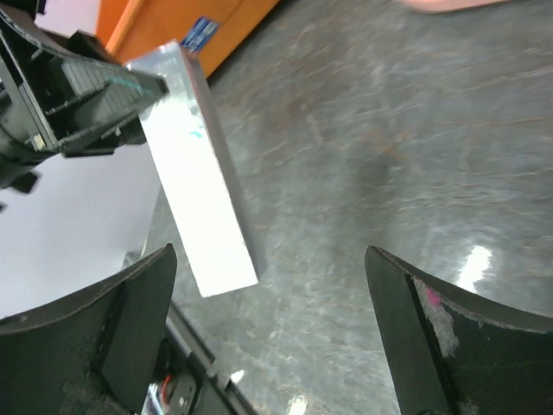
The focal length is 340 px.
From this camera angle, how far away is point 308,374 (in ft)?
1.026

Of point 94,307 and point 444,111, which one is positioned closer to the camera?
point 94,307

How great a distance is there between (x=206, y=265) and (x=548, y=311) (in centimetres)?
20.9

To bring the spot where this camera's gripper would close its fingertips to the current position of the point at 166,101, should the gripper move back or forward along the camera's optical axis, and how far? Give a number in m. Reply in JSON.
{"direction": "forward", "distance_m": 0.073}

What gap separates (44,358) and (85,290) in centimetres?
3.4

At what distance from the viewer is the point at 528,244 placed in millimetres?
204

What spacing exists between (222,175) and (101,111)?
0.305 ft

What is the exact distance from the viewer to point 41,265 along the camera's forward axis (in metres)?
0.655

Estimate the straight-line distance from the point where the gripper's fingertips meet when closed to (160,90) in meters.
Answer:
0.137

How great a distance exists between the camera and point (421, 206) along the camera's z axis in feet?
0.852

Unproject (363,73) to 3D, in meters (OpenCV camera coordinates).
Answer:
(0.086, -0.131, 0.326)

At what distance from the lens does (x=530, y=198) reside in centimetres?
20.7

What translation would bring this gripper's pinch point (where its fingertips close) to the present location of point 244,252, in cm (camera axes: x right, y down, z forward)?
(-1.9, 0.9, 7.6)

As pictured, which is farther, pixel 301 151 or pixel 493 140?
pixel 301 151

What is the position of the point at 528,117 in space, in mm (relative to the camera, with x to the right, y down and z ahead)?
(163, -59, 216)

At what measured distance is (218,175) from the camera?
22.2cm

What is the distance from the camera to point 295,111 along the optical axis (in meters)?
0.393

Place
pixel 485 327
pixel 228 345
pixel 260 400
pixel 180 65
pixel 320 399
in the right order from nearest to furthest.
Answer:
pixel 485 327 < pixel 180 65 < pixel 320 399 < pixel 260 400 < pixel 228 345

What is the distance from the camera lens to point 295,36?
16.36 inches

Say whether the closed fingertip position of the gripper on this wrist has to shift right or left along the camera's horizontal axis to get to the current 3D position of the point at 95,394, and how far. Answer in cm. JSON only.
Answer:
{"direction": "left", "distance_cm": 4.2}

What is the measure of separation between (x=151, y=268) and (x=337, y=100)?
283 millimetres

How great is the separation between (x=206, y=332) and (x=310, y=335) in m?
0.191

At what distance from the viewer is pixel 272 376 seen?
348mm

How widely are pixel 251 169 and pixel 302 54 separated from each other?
0.498 feet

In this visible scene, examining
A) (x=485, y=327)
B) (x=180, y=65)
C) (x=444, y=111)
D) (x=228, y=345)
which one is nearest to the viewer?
(x=485, y=327)

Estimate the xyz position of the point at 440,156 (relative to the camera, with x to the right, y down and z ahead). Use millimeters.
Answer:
(126, -40, 255)

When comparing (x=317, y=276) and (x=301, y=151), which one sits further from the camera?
(x=301, y=151)
